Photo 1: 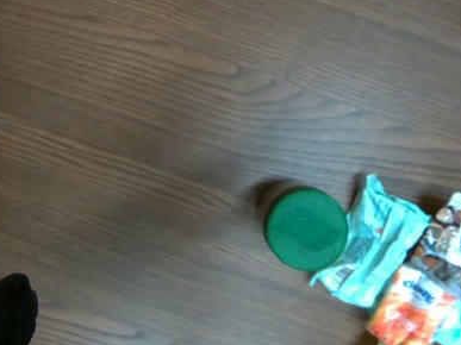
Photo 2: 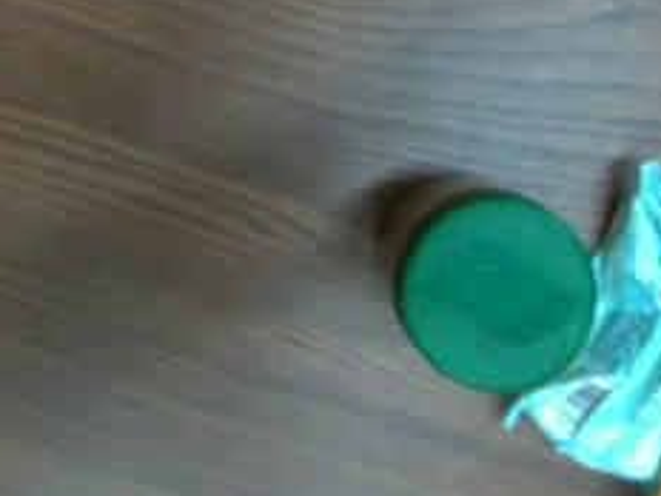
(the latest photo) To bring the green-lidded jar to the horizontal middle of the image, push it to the left.
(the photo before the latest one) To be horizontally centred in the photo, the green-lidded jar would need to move left.
